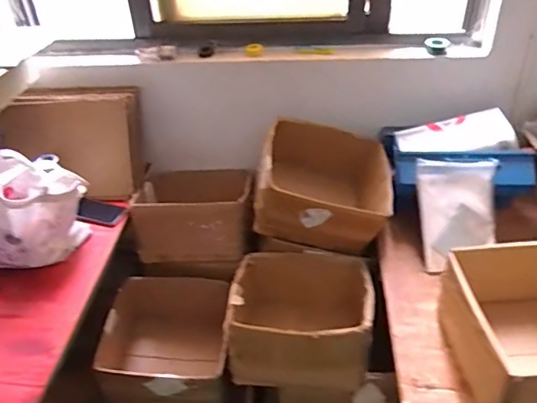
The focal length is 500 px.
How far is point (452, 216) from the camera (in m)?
1.246
